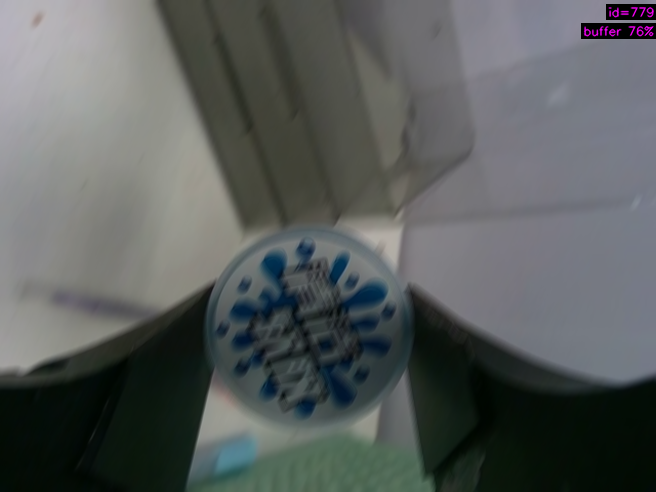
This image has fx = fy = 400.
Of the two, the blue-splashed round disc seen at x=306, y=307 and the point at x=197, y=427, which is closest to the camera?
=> the point at x=197, y=427
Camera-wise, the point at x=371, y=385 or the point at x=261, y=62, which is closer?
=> the point at x=371, y=385
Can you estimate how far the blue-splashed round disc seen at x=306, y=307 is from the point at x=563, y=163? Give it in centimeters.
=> roughly 50.2 cm
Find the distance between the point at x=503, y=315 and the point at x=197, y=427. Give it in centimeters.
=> roughly 47.1 cm
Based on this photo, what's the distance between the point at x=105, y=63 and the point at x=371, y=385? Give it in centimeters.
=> roughly 29.7 cm
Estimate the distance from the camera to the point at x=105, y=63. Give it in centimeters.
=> roughly 28.5 cm
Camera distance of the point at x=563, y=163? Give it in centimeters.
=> roughly 49.8 cm
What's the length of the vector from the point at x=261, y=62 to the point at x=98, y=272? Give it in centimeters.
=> roughly 19.1 cm
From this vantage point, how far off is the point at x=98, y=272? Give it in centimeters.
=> roughly 27.6 cm
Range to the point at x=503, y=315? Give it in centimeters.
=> roughly 49.5 cm
